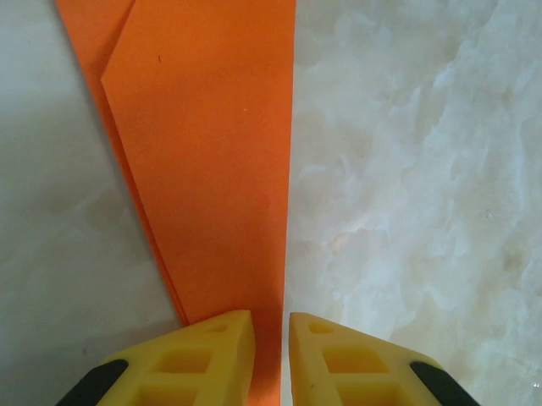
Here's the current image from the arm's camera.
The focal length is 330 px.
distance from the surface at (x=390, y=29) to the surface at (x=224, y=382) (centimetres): 12
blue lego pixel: Not in this picture.
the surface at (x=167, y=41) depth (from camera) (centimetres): 8
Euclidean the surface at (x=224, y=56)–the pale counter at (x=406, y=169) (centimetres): 8
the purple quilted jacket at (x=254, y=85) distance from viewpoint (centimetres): Can't see any purple quilted jacket.
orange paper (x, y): (x=212, y=152)
